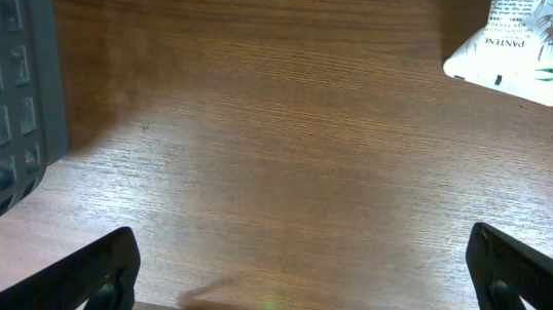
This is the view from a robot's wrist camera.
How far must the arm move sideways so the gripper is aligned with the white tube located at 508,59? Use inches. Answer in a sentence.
The side offset from the fingertips to the white tube located at 508,59 works out to 5.0 inches right.
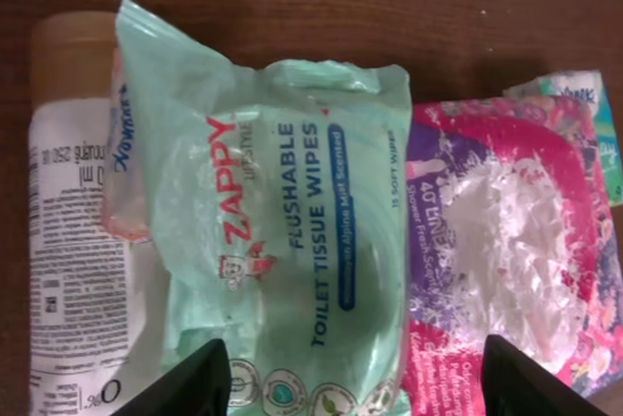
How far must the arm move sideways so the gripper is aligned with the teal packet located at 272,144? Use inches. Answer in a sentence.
The side offset from the fingertips to the teal packet located at 272,144 works out to 0.8 inches left.
